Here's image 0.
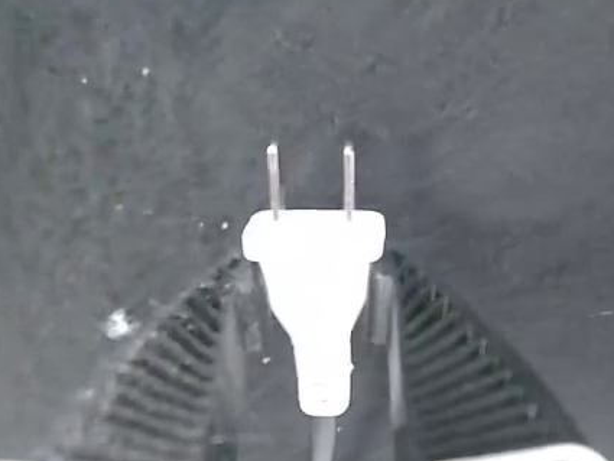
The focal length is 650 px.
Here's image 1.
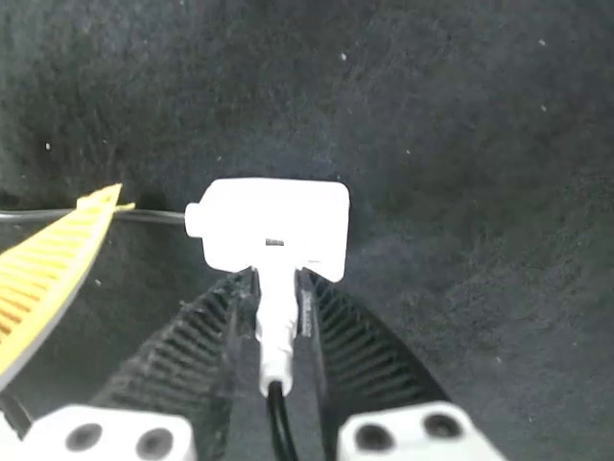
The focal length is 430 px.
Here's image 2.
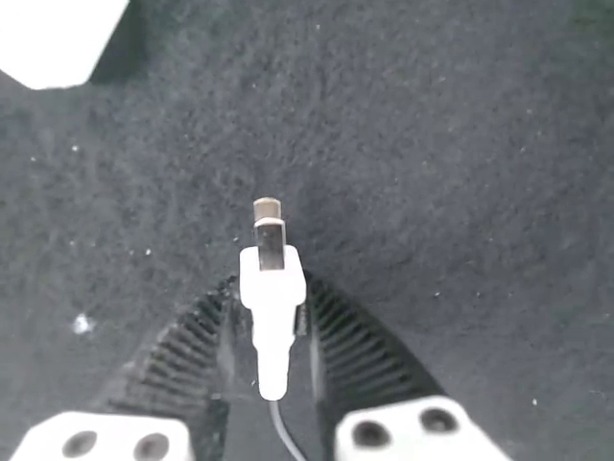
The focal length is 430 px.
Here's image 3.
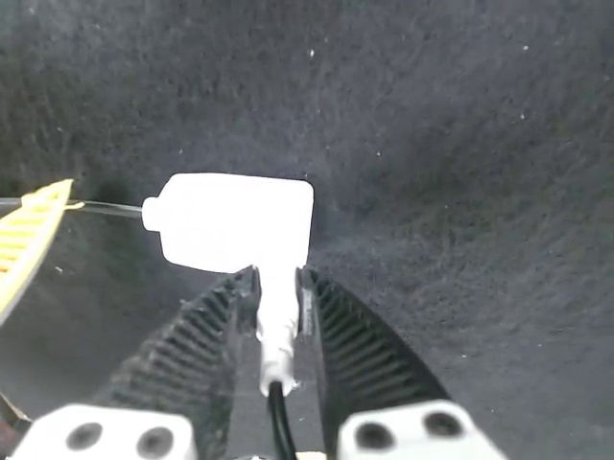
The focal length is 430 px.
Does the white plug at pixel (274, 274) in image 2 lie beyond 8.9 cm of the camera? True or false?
True.

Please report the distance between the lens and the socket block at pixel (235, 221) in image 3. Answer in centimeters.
14

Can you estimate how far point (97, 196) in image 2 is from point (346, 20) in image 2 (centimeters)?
8

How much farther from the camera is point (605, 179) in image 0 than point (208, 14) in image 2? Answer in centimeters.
3

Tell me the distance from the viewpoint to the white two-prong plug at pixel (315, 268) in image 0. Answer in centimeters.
12

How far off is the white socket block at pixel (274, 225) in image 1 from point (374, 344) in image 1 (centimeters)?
6

